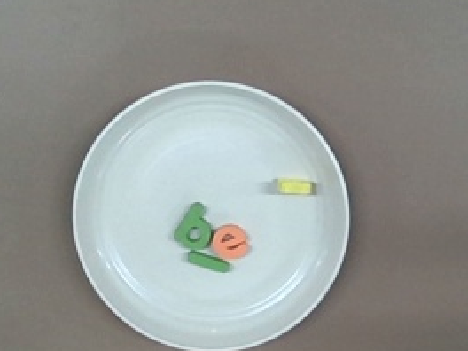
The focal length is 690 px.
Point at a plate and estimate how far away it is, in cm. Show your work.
Position in the image: (213, 144)
Opposite edges: (73, 217), (348, 217)
Apparent size = 348 − 73 = 275 px
Real size ≈ 19.7 cm
Depth = focal length × real size / apparent size = 690 × 19.7 / 275 = 49.4 cm
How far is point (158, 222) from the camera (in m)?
0.509
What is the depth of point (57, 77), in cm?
49.2
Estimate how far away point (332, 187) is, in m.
0.491
